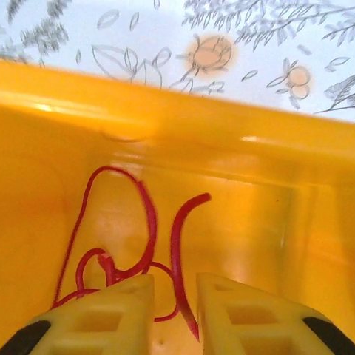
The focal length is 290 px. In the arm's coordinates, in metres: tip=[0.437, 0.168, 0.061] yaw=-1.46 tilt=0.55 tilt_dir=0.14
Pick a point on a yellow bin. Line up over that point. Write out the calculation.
Yellow bin: pixel (317, 155)
Going straight down, the gripper lands at: (175, 265)
Error right in the image ≈ 0.035 m
Error up in the image ≈ 0.036 m
Image right, in the arm's axes = (cos(yaw), sin(yaw)) = (cos(-1.46), sin(-1.46)) = (0.111, -0.994)
Image up, in the arm's axes = (-sin(yaw), cos(yaw)) = (0.994, 0.111)
Move = error right × image right + error up × image up = 0.035 × (0.111, -0.994) + 0.036 × (0.994, 0.111) = (0.040, -0.031) m
New position = tip + move = (0.437, 0.168) + (0.040, -0.031) = (0.477, 0.137) m
Length of the move = √(0.040² + (-0.031)²) = 0.051 m
Lined up before moving (within 0.02 m)? 0.051 ≥ 0.02, so no
